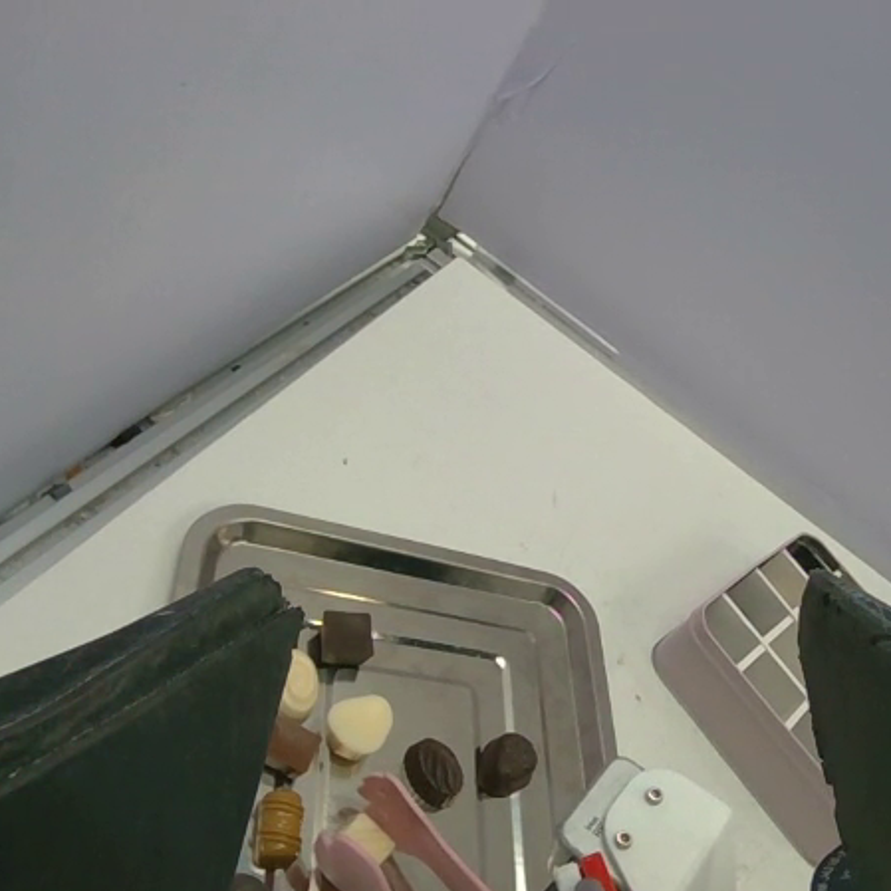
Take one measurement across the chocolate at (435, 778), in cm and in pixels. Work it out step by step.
Real span ≈ 3.3 cm
Edges: (418, 743), (447, 802)
Span in pixels = √((447 - 418)² + (802 - 743)²) = 66 px
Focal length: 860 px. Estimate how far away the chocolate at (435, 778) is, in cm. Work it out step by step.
Depth = focal length · real span / span in pixels = 860 · 3.3 / 66 = 43.0 cm
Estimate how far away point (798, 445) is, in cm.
80.6
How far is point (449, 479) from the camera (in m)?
0.599
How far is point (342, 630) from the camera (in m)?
0.461
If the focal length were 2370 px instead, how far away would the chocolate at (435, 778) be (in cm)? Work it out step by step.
Depth = focal length · real span / span in pixels = 2370 · 3.3 / 66 = 118.5 cm
